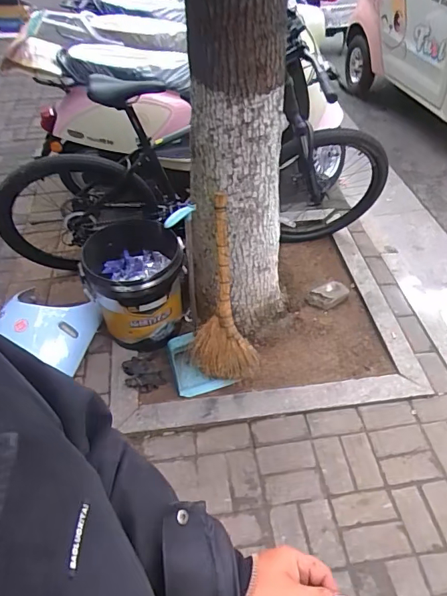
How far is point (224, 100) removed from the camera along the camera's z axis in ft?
4.16

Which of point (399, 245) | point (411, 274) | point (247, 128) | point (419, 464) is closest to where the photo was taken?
point (247, 128)

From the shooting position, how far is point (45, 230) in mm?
2117

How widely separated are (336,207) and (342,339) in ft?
2.64

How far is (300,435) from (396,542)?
16.52 inches

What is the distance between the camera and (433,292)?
87.03 inches

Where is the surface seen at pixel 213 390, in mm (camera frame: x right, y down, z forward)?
(-37, 348, 1702)

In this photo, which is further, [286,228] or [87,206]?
[286,228]

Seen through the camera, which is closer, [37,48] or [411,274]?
[37,48]

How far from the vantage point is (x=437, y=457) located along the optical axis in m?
1.54

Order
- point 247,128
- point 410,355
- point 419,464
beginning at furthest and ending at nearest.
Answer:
point 410,355, point 419,464, point 247,128

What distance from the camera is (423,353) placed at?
6.056ft

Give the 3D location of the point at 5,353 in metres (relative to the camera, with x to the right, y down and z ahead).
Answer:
(-0.156, 0.039, 0.320)

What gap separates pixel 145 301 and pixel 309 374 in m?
0.70

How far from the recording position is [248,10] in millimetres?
1094

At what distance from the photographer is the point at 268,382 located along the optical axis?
1.74m

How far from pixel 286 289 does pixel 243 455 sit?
81.0 cm

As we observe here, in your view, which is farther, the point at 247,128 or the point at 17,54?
the point at 17,54

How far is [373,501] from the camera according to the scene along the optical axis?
4.697 ft

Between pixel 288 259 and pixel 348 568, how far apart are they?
1349 mm

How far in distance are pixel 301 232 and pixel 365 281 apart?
461 mm

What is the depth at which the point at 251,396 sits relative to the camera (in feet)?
5.51

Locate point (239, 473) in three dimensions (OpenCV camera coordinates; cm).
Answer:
(5.2, 58.4, 149.4)
